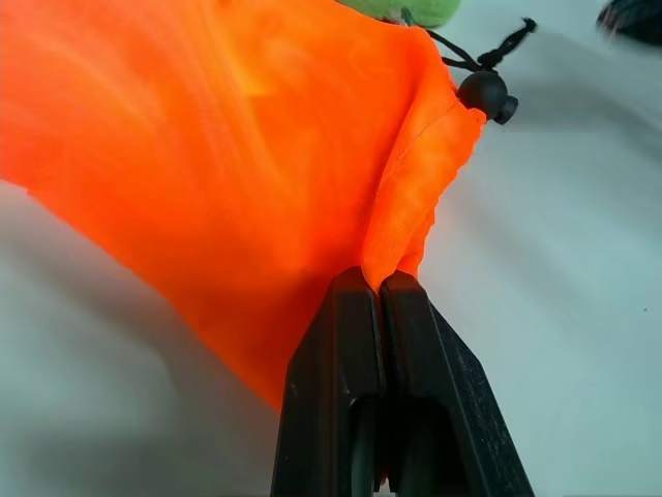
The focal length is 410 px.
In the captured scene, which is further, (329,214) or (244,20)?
(244,20)

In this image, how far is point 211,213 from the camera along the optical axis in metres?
0.106

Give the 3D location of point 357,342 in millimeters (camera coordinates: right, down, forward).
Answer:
(4, 15, 66)

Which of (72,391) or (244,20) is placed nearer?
(72,391)

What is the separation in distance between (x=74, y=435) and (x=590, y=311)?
5.97 inches

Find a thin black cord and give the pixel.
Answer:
(463, 54)

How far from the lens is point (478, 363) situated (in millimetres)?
66

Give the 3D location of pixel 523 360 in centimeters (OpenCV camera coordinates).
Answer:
(5.6, 3.2, 11.8)

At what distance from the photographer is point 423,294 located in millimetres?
75

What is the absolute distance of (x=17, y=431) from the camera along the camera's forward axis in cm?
9.0

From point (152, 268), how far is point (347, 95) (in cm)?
8.2

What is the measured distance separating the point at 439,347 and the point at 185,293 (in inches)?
2.64

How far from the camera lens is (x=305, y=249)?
10.4 cm

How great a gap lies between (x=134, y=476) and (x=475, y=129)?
0.126 meters

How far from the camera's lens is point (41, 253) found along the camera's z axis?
111 mm

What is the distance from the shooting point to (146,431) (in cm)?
9.5

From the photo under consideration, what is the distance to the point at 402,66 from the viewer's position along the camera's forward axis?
0.456 ft
